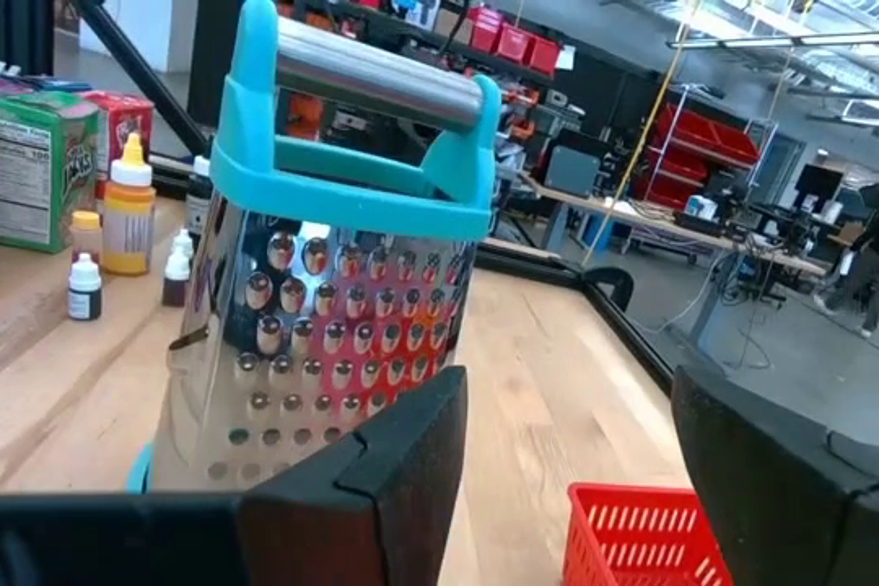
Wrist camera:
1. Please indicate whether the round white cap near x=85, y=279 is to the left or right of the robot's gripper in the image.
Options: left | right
left
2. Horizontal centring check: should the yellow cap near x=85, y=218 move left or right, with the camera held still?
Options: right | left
right
